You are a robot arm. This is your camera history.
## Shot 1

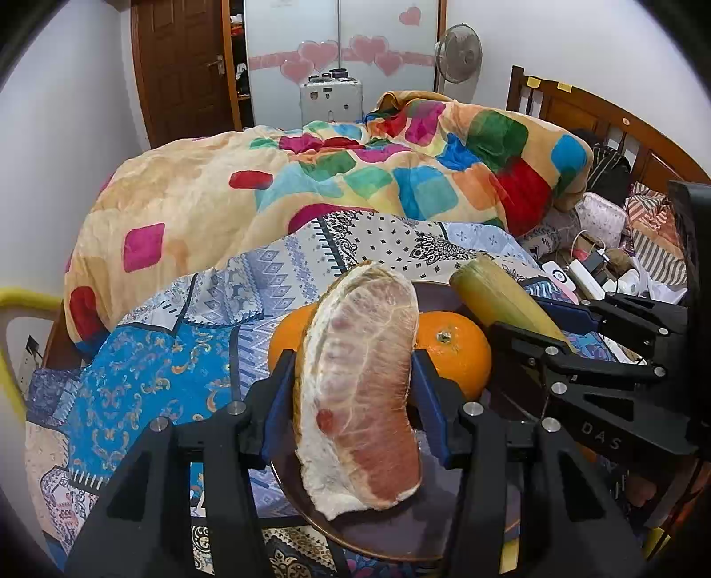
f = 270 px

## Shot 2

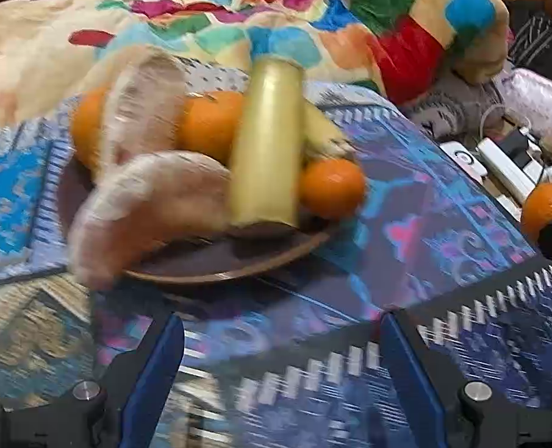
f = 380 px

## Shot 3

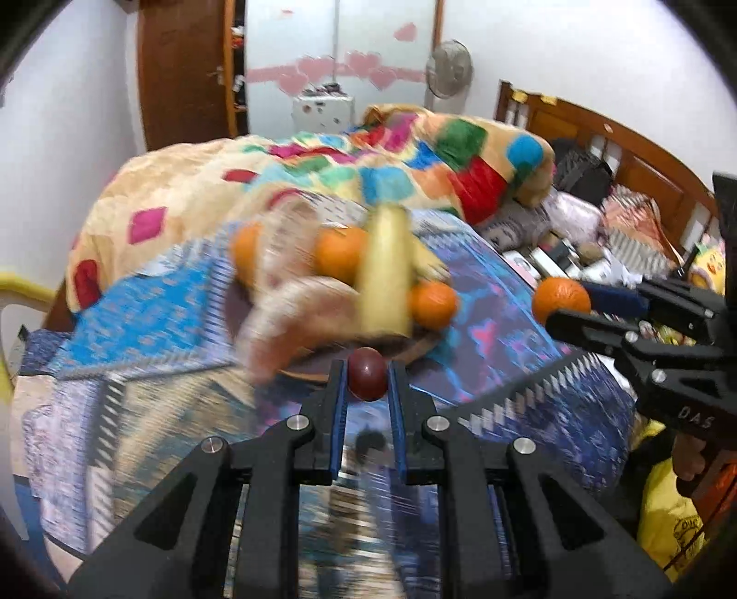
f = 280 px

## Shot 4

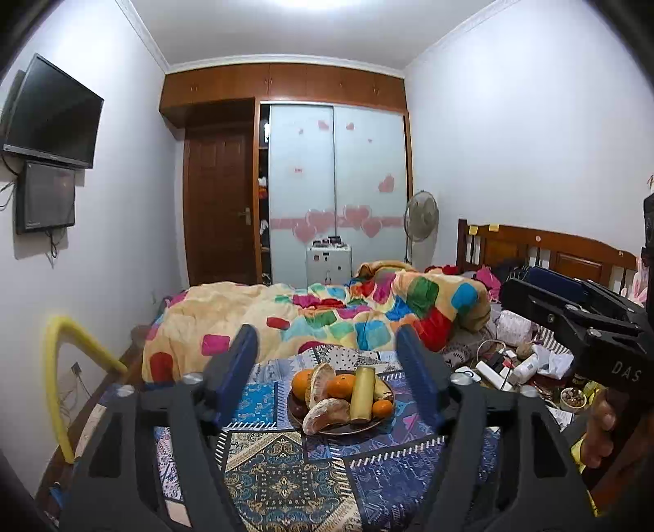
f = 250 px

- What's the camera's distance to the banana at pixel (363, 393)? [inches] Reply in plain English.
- The camera is 14.6 inches from the banana at pixel (363, 393).
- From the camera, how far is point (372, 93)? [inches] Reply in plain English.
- Looks like 83.6 inches.
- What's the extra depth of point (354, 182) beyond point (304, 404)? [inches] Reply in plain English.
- 73.7 inches behind.
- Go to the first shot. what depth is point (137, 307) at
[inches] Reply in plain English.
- 11.6 inches.
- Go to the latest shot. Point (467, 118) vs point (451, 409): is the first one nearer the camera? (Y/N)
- N
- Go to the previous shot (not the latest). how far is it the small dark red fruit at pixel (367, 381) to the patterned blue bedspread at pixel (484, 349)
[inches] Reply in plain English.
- About 5.2 inches, straight-line.
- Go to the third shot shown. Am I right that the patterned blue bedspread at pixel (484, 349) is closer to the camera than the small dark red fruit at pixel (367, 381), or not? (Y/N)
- N
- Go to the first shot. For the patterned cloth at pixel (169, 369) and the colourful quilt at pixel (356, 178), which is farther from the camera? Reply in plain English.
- The colourful quilt is the more distant one.
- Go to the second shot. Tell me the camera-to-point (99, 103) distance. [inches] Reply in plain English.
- About 8.1 inches.
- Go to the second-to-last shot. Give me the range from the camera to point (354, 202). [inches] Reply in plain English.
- Its depth is about 18.6 inches.
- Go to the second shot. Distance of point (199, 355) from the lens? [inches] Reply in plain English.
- It's 6.3 inches away.
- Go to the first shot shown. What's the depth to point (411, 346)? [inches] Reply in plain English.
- 4.6 inches from the camera.
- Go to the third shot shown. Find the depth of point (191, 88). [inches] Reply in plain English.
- Roughly 59.6 inches from the viewpoint.
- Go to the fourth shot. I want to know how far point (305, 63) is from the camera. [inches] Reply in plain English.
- About 75.4 inches from the camera.
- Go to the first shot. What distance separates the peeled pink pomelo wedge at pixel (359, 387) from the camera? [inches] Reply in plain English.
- Around 3.9 inches.
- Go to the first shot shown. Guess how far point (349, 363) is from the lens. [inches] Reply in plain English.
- That's 4.0 inches.
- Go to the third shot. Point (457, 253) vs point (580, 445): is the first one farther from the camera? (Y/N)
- Y
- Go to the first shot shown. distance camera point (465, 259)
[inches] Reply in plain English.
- Somewhere near 10.4 inches.
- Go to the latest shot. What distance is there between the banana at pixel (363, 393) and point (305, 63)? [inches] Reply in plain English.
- Best guess: 106.7 inches.
